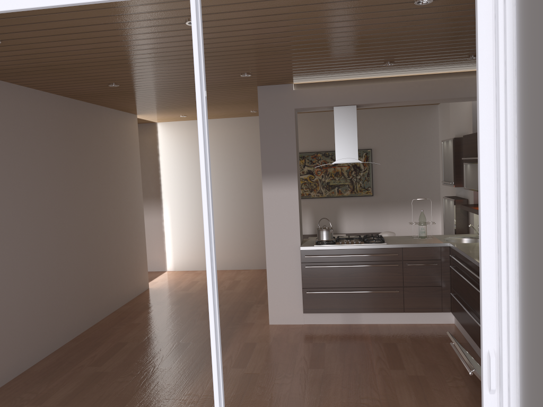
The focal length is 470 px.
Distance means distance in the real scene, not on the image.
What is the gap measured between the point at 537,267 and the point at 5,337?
14.0 feet

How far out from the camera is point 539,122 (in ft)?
5.39

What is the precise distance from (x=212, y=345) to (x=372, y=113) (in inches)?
262

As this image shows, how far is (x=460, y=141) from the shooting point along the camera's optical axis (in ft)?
18.6

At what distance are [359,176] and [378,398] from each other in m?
4.88

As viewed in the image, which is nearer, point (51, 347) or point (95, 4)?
point (95, 4)

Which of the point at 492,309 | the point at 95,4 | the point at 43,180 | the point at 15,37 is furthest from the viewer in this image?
the point at 43,180

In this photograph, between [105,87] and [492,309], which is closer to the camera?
[492,309]

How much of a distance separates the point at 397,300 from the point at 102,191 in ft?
12.7

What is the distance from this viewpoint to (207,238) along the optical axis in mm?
1869

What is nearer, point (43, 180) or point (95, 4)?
point (95, 4)

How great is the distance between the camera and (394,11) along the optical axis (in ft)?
9.36

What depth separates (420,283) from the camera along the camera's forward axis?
199 inches

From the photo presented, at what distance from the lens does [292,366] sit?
13.9 ft

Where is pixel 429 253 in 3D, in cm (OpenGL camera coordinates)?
(169, -54, -503)

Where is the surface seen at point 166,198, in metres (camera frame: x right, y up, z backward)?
(-1.89, 0.08, -8.50)

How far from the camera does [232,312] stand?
5912mm

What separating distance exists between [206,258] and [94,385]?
2.85 m

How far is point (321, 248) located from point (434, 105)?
3.98 m

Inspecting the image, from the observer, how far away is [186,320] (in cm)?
570

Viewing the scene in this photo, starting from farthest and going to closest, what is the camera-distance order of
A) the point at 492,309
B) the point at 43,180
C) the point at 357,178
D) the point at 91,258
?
the point at 357,178 → the point at 91,258 → the point at 43,180 → the point at 492,309

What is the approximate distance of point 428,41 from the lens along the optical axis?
11.8 feet

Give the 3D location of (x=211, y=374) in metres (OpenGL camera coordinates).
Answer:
(-0.53, -1.51, -4.15)
